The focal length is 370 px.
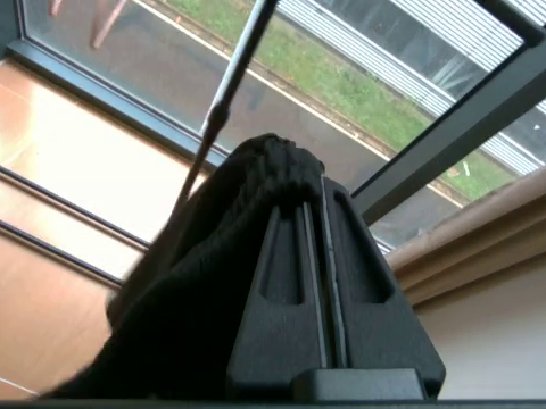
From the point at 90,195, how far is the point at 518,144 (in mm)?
1392

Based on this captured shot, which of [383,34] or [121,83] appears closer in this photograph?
[383,34]

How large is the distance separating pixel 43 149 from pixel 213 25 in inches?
29.06

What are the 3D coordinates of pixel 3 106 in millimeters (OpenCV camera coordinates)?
(-953, -349, 1321)

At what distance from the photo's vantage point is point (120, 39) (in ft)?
4.24

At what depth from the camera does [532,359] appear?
39.87 inches

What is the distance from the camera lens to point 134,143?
146.0cm

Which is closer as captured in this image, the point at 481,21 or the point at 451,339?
the point at 481,21

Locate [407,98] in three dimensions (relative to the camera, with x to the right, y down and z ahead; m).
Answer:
(0.414, -0.327, 1.116)

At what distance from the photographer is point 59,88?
1434mm

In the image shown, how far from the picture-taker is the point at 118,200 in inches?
52.70

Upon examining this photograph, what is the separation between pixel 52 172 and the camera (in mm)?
1289

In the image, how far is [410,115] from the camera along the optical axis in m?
1.16

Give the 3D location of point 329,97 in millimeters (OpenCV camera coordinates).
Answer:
(184, -350, 1193)

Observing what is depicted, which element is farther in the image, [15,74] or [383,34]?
[15,74]

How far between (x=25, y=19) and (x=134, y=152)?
61.2 centimetres

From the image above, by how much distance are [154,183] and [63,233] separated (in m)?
0.35

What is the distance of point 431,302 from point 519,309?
0.32 m

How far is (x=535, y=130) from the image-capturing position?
1.01 meters

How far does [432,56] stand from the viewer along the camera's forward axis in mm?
1008

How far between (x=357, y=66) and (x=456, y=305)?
91.4cm
